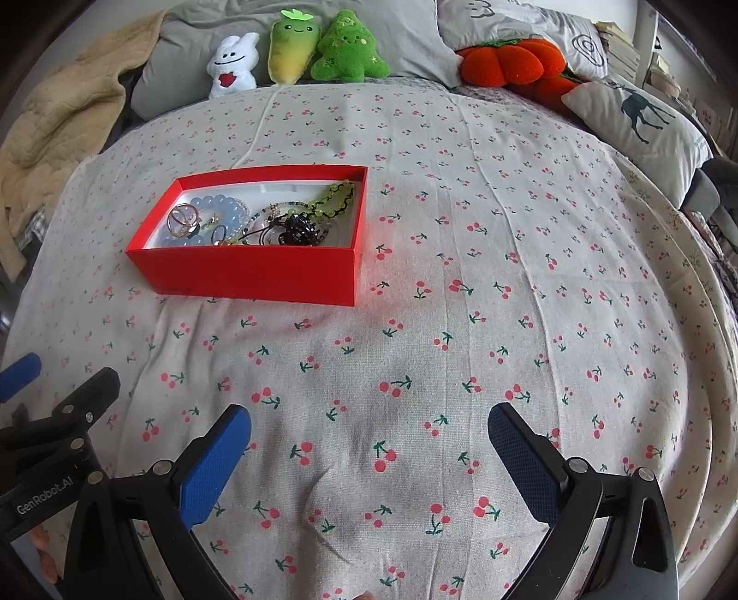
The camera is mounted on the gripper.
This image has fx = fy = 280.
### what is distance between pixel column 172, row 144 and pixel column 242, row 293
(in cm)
35.9 cm or so.

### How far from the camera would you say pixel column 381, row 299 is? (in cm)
About 19.4 cm.

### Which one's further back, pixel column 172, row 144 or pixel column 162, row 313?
That's pixel column 172, row 144.

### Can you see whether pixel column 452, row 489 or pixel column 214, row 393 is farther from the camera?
It would be pixel column 214, row 393.

